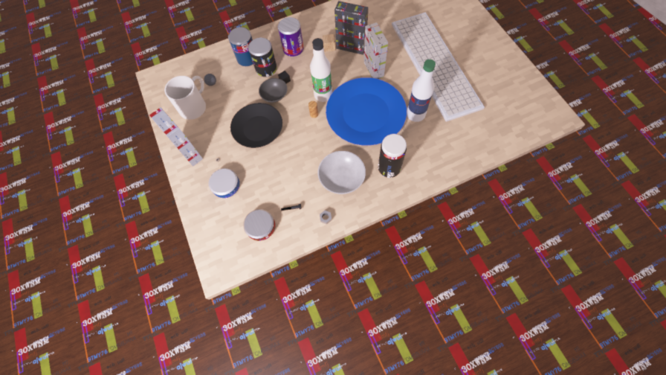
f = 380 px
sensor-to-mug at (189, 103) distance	118 centimetres
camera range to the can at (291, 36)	124 centimetres
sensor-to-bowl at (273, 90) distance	127 centimetres
